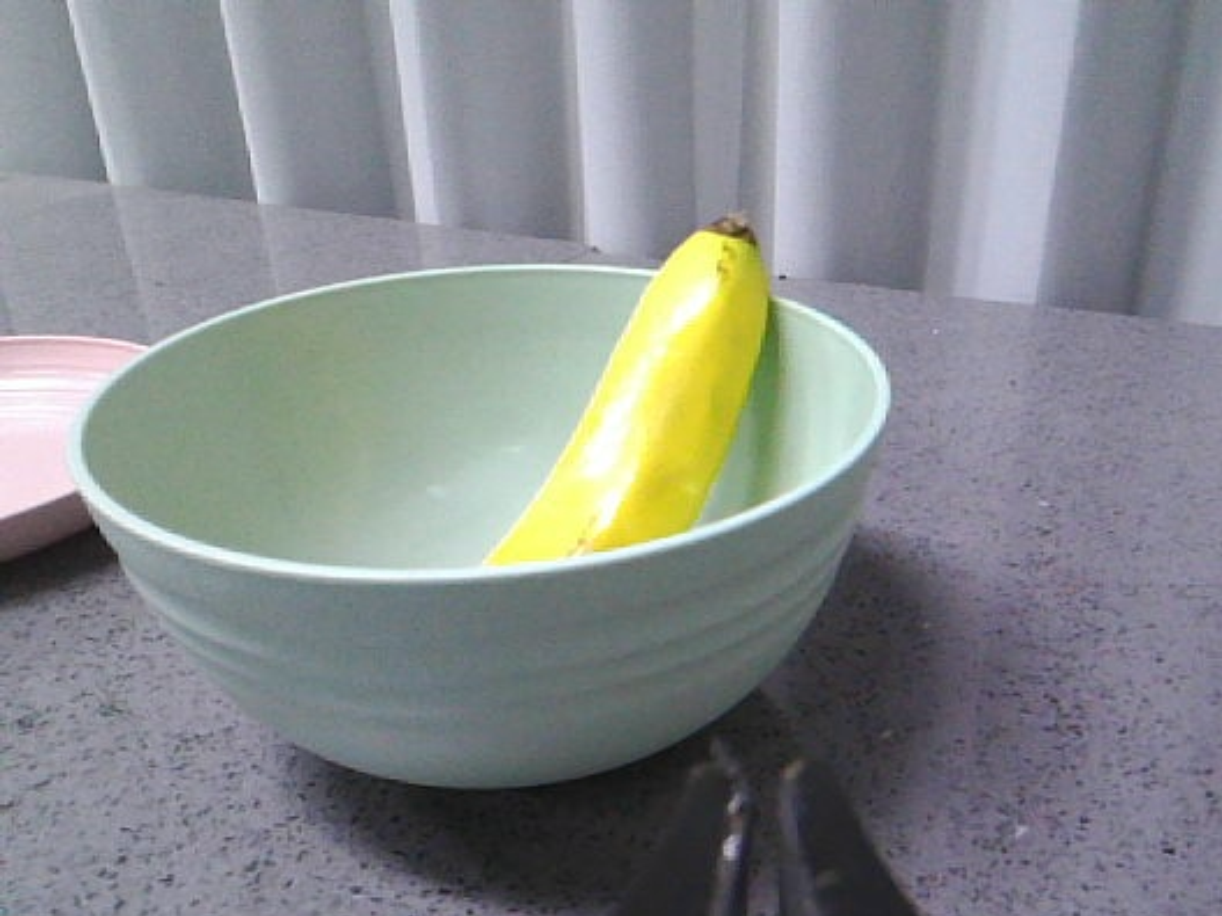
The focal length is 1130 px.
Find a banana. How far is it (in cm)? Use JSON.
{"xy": [652, 406], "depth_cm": 31.8}
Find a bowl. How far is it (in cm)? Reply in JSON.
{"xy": [467, 652], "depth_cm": 21.6}
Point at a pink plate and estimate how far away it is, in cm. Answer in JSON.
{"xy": [35, 427], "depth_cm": 47.6}
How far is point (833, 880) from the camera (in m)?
0.09
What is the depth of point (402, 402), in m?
0.37
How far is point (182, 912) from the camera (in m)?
0.26
